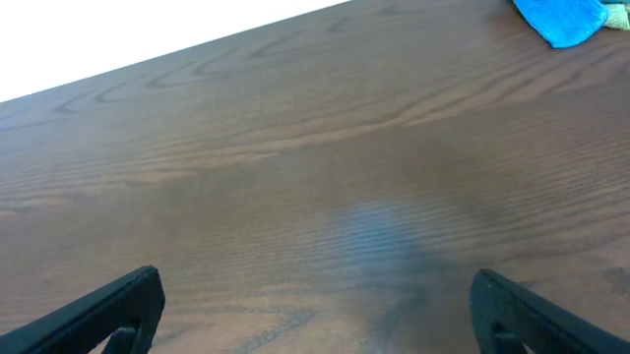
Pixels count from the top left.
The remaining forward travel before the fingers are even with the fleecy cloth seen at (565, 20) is 32.9 cm.
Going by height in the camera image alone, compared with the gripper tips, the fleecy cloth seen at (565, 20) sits higher.
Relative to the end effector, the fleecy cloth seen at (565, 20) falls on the right.
